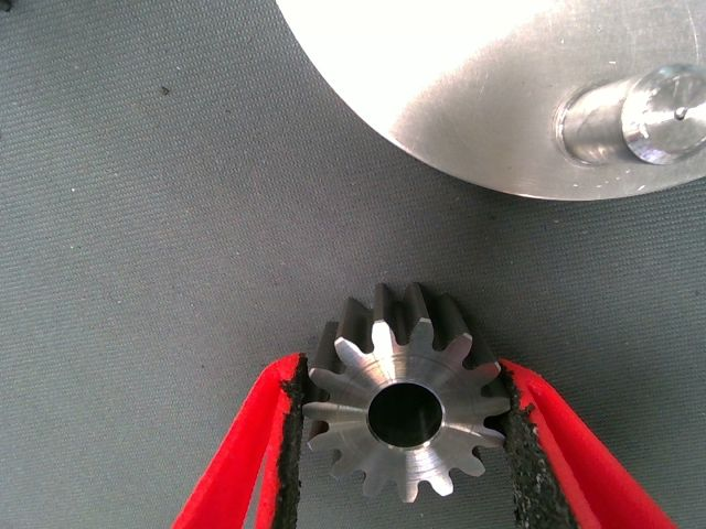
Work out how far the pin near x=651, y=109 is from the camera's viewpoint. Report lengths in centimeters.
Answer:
6.2 centimeters
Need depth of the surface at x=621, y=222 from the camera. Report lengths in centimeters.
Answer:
9.7 centimeters
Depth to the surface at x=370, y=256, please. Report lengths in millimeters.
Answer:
102 millimeters
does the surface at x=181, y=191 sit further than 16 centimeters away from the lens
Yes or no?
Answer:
No
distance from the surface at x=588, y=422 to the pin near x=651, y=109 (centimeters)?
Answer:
8.2 centimeters
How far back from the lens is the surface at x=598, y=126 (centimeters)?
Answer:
7.0 centimeters
